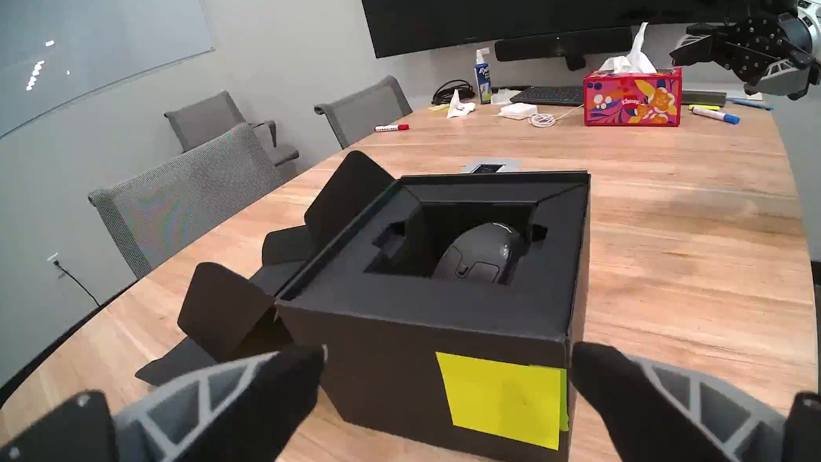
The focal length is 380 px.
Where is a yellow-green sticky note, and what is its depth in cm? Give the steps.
Location: (499, 399)
Opposite edges: (445, 394), (565, 410)
Size in the image = √((565 - 445)² + (410 - 394)²) = 121 px
Physical size ≈ 7.9 cm
Distance from the camera = focal length × physical size / size in the image = 380 × 7.9 / 121 = 24.8 cm
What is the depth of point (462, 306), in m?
0.248
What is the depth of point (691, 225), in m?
0.520
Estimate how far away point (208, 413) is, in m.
0.066
